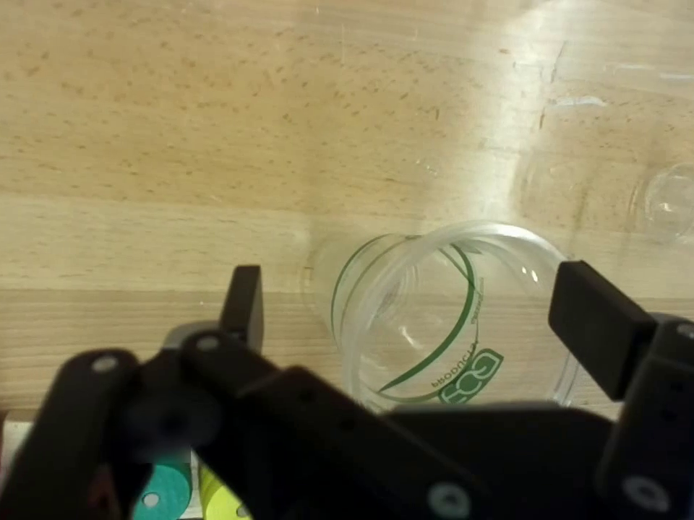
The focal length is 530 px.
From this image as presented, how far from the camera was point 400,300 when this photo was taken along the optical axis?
0.293 metres

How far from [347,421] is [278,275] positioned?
190 mm

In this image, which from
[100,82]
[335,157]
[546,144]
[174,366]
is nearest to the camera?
[174,366]

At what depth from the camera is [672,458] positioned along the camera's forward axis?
73 millimetres

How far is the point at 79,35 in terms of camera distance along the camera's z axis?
0.223 m

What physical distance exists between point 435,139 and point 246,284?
171mm

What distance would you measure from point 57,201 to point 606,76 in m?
0.292

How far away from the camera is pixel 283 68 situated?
249 millimetres

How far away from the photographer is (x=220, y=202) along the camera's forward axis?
0.252 metres

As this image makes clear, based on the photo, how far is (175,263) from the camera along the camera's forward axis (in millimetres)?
250

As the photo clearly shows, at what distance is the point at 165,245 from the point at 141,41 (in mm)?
91

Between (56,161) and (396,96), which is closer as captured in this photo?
(56,161)

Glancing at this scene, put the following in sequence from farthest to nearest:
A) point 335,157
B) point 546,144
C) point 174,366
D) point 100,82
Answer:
point 546,144, point 335,157, point 100,82, point 174,366

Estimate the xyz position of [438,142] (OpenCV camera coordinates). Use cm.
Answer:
(4.7, -6.1, 27.8)

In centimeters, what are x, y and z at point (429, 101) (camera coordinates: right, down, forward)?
(4.2, -8.1, 27.3)

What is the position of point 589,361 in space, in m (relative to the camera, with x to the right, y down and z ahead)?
(0.063, 0.027, 0.140)

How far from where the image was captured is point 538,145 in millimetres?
296

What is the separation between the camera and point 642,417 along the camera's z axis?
82 mm

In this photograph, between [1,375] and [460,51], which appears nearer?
[1,375]

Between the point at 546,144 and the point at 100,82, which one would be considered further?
the point at 546,144

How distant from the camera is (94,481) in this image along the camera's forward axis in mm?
74

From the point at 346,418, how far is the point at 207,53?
207 millimetres

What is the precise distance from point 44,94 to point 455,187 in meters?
0.200
